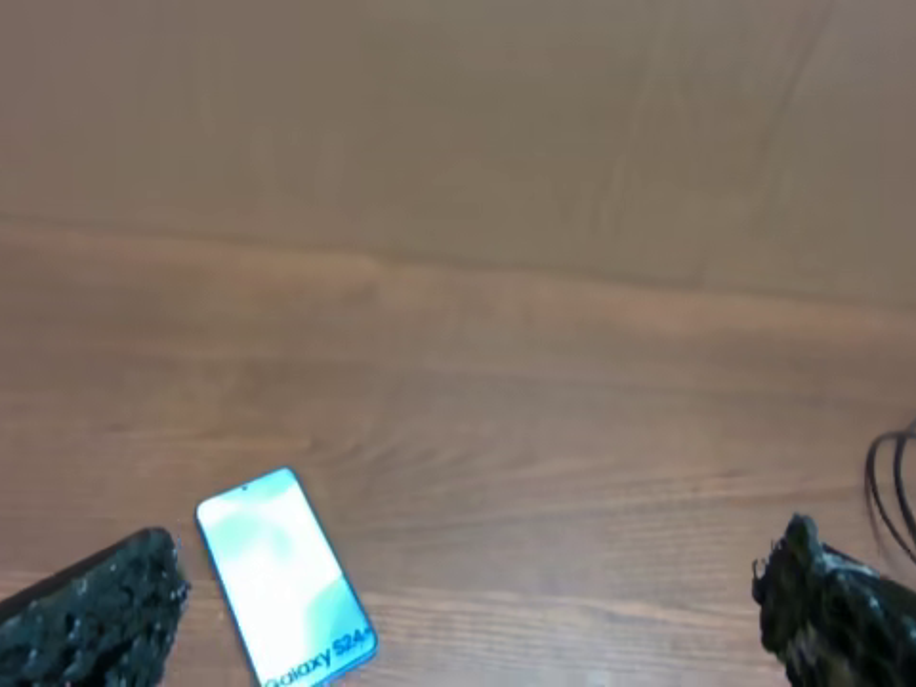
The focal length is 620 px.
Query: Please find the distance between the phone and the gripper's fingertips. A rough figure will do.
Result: About 36 cm.
